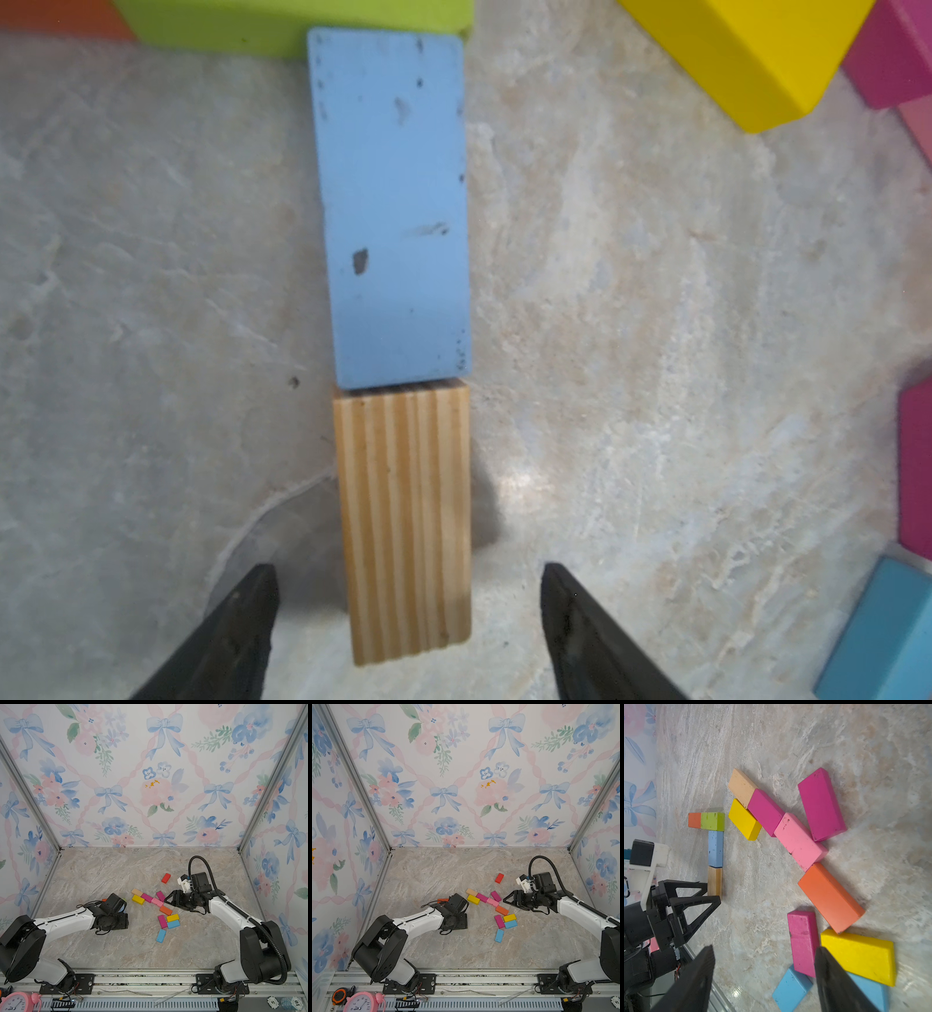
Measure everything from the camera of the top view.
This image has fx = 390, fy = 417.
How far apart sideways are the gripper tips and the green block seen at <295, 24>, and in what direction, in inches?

Left 0.8 inches

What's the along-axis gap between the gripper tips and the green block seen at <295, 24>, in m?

0.021 metres

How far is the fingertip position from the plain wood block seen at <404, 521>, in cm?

2.0 centimetres

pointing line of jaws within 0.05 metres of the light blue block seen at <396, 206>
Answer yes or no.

No

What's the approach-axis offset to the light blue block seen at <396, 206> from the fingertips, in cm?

1.5 centimetres

